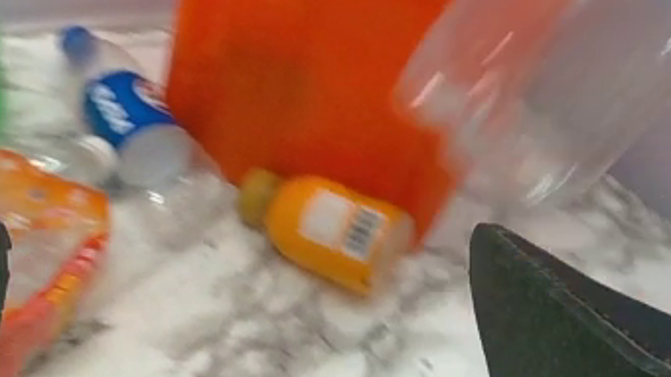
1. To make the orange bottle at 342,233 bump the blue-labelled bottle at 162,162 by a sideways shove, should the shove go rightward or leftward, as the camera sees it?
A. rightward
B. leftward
B
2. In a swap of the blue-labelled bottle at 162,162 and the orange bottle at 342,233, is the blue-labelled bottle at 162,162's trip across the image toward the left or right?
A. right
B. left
A
